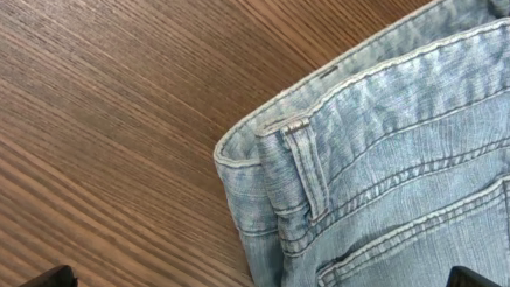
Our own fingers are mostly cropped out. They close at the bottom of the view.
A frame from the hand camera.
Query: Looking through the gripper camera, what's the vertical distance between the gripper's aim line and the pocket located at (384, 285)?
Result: down 10.2 cm
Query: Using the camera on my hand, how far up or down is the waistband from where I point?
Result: up 3.7 cm
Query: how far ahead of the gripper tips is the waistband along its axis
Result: roughly 14.2 cm
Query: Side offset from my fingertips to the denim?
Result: right 8.3 cm
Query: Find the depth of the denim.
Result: roughly 22.1 cm
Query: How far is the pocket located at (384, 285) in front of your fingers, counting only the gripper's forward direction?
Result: roughly 10.0 cm
